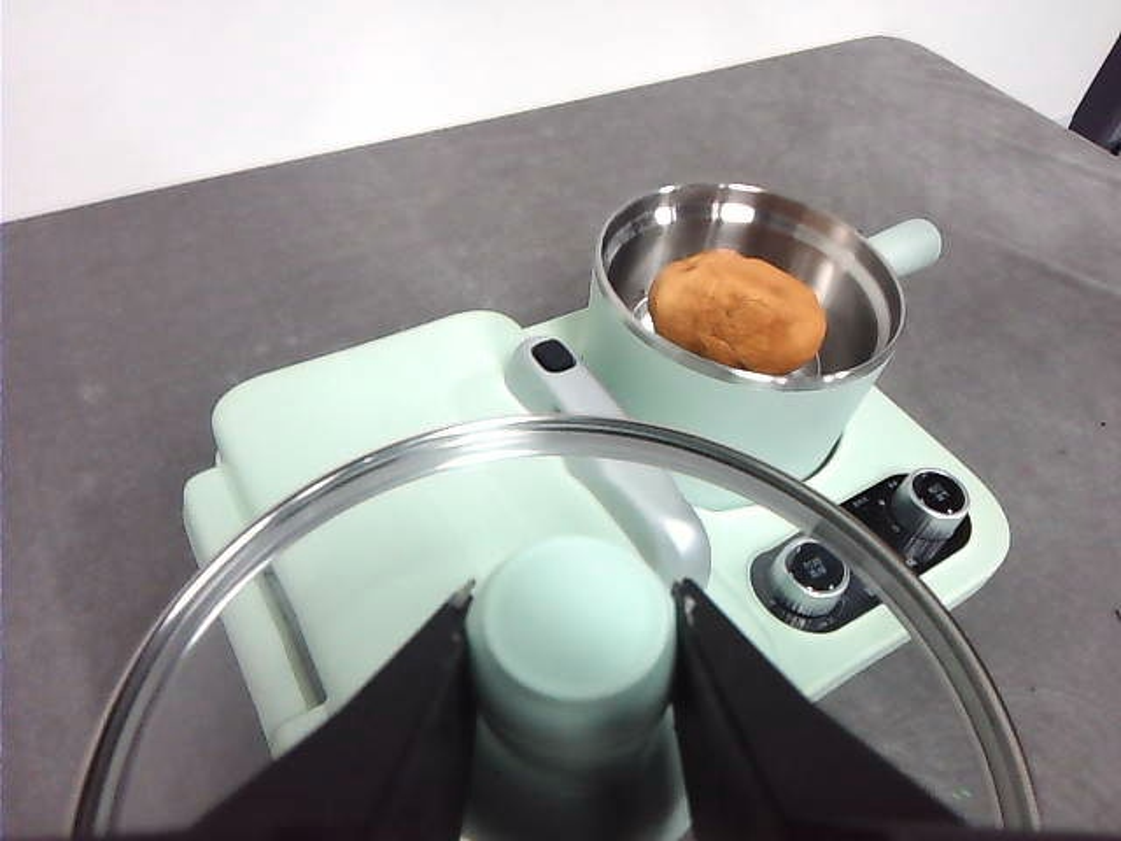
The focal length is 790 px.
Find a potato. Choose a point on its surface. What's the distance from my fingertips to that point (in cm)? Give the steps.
Where the fingertips would meet: at (580, 612), depth: about 12.3 cm
Potato: at (736, 310), depth: about 38.8 cm
Ahead = object depth - fingertip depth = 38.8 - 12.3 = 26.5 cm
Right of the fingertips: about 7.8 cm
Down from the fingertips: about -8.4 cm
Total distance = sqrt(ahead^2 + right^2 + down^2) = sqrt(26.5^2 + 7.8^2 + (-8.4)^2) = 28.9 cm
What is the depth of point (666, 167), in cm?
72.6
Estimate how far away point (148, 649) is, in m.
0.144
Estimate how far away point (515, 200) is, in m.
0.664
